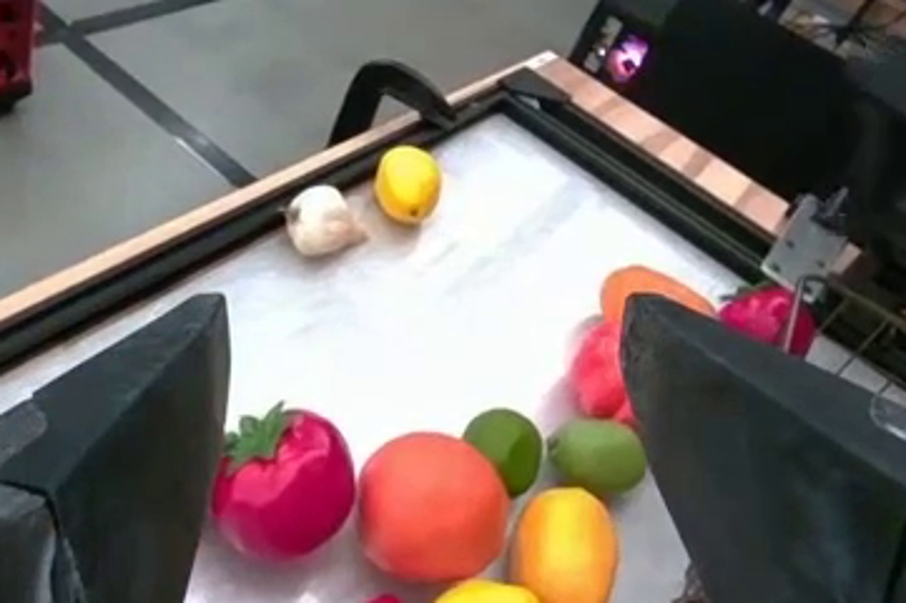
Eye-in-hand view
[request] move needed by the fingertips to reach the orange fruit at 435,503, gripper frame
I need it in centimetres. Use signs: + is right and down and forward.
[reply] [+2.9, +21.8, +22.0]
[request] Would lining up on the tomato at 284,476 mean heading right?
[reply] No
[request] From the fingertips, how far forward (along the gripper axis) is the tomato at 284,476, in centimetres?
[reply] 21.4
